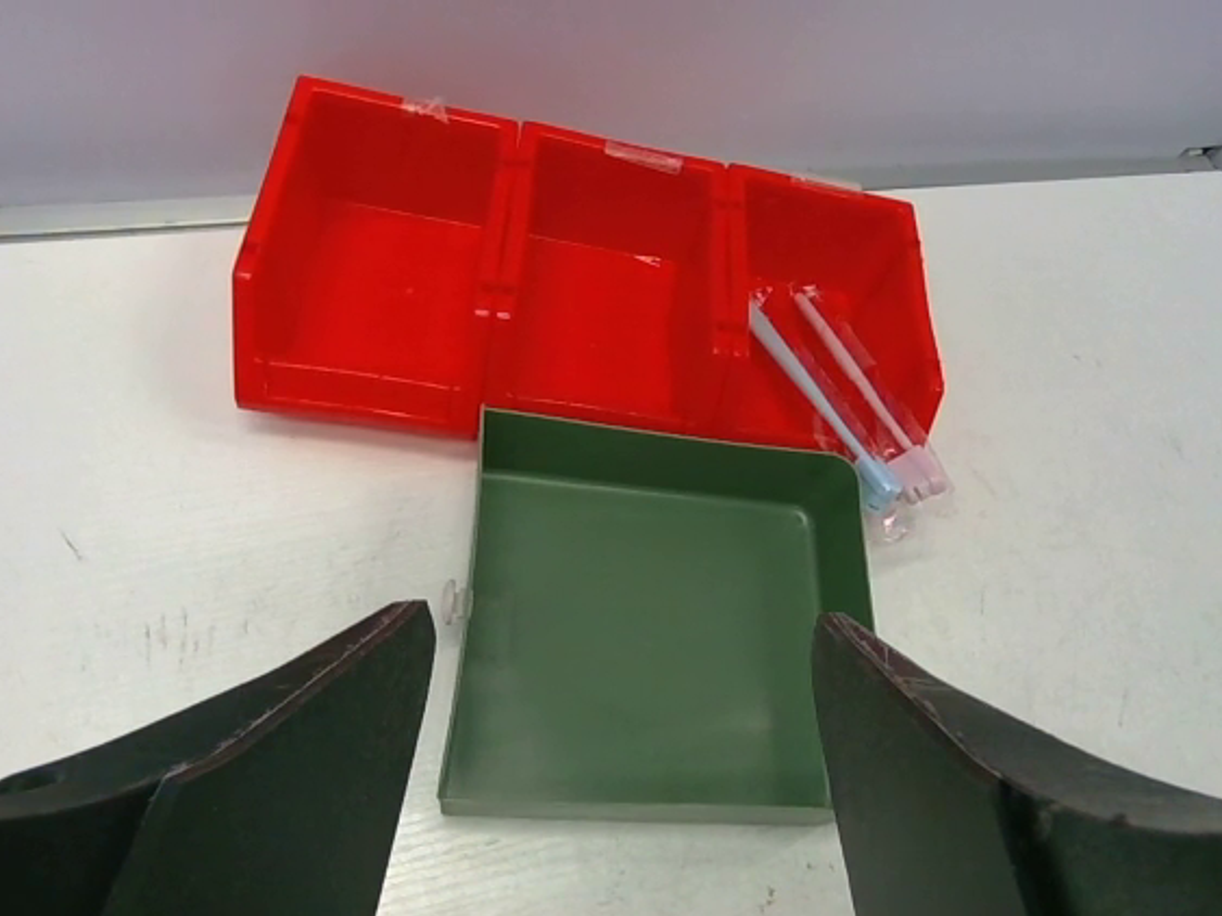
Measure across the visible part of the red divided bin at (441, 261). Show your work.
True span ≈ 35.7 cm
Edges: (246, 238), (930, 332)
Span in pixels = √((930 − 246)² + (332 − 238)²) = 690 px
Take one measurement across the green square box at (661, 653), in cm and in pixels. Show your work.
True span ≈ 18.7 cm
Edges: (641, 819), (687, 440)
Span in pixels = √((687 − 641)² + (819 − 440)²) = 382 px
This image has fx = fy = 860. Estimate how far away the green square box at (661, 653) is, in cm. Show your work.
Distance = focal length × true span / span in pixels = 860 × 18.7 / 382 = 42.1 cm
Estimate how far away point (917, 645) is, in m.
0.478
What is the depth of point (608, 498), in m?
0.474
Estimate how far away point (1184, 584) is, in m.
0.539
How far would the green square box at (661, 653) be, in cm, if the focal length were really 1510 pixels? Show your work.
Distance = focal length × true span / span in pixels = 1510 × 18.7 / 382 = 73.9 cm
